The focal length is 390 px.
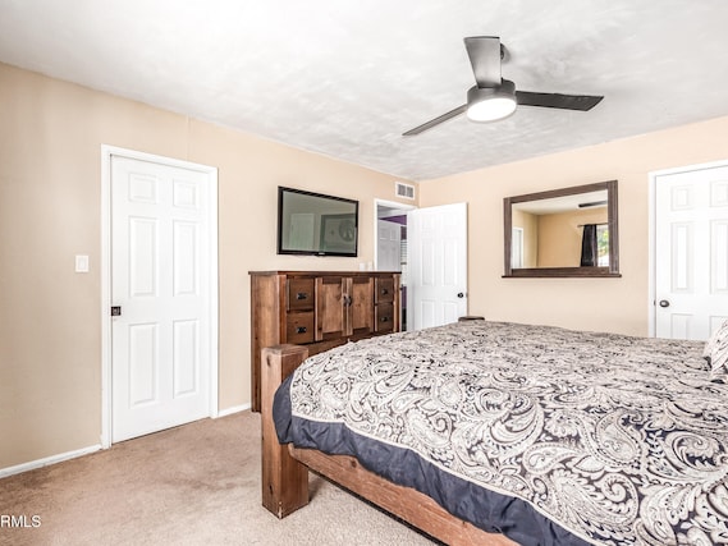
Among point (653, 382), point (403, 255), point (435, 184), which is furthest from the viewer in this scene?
point (403, 255)

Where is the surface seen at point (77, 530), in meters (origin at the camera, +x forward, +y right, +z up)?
(1.76, -1.31, -1.18)

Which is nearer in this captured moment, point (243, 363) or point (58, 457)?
point (58, 457)

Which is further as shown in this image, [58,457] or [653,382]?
[58,457]

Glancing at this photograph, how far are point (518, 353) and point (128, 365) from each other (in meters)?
2.64

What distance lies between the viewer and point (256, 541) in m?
1.67

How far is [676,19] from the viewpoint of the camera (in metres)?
1.91

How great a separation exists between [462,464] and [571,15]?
2.07 m

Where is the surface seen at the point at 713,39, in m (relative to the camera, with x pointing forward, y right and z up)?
(2.08, 1.85, 1.24)

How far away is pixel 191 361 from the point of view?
3.15 meters

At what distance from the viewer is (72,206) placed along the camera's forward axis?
251 centimetres

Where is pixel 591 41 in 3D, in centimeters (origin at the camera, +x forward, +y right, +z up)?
(209, 122, 124)

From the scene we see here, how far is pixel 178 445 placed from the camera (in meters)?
2.67

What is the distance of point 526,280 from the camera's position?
422cm

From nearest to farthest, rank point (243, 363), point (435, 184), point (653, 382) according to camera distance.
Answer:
1. point (653, 382)
2. point (243, 363)
3. point (435, 184)

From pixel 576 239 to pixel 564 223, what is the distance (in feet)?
0.68

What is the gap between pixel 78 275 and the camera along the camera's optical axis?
254 cm

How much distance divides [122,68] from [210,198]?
1112 mm

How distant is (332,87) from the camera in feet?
8.54

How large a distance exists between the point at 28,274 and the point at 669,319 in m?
4.81

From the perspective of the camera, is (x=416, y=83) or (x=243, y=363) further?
(x=243, y=363)

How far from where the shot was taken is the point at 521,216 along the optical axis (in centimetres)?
424

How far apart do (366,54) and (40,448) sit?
10.1 ft
